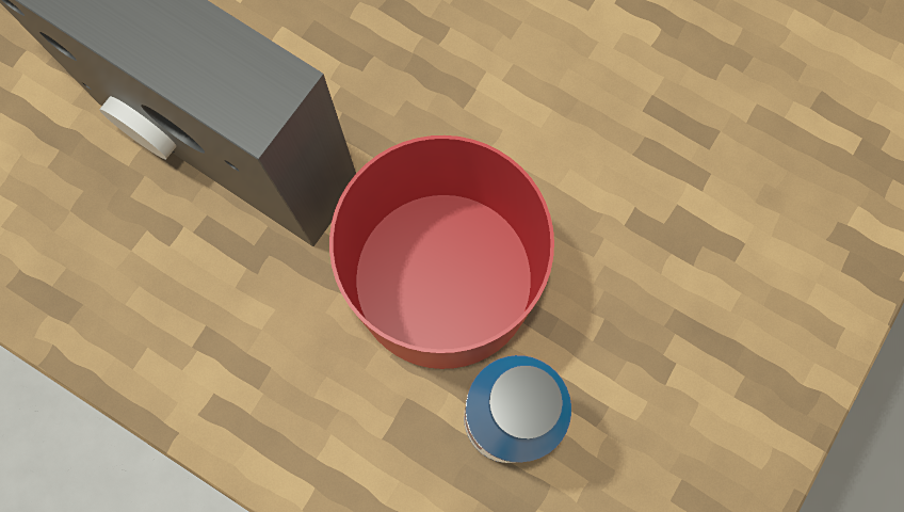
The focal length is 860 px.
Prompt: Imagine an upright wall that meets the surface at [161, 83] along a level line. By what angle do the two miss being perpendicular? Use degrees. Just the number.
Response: 0

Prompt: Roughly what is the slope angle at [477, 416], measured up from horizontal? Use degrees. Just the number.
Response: 66

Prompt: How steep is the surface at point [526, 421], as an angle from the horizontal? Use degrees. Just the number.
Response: 0

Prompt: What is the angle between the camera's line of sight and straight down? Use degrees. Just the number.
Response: 14

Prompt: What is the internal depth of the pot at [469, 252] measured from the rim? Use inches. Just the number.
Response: 3

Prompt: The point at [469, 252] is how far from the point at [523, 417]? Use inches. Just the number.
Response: 6

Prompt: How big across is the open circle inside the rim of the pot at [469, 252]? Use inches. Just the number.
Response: 4

